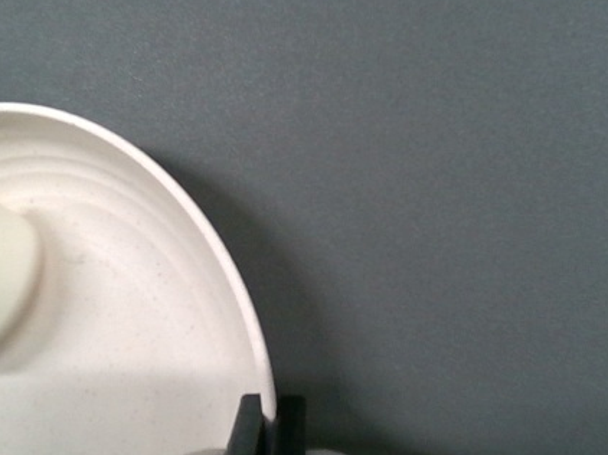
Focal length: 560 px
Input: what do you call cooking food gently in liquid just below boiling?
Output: Simmering
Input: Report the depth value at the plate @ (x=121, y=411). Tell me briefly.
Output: I'd say 0.181 m.
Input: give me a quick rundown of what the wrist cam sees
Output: A pale, round, shallow dish with a raised rim is partly in view on the left, with a smooth off-white object cut off by the left edge. Dark gripper tips are at the bottom, on either side of the dish's rim. The rest of the view is a plain dark grey surface.
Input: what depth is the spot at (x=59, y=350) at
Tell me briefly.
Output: Its depth is about 0.187 m.
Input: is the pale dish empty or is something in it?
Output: It isn't empty; a smooth off-white object is partly visible in it.
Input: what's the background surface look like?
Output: Plain, dark grey, matte
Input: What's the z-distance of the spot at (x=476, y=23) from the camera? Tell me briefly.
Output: Around 0.162 m.
